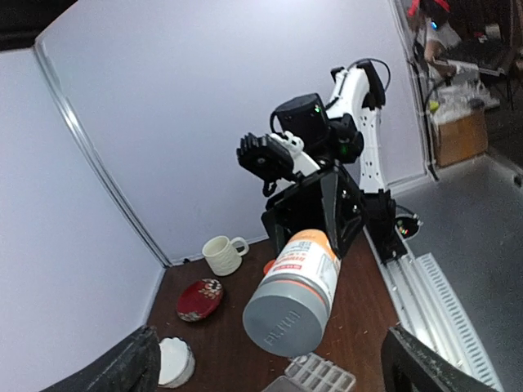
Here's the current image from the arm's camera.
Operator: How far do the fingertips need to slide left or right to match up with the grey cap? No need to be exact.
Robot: I'd say 1 cm to the right.
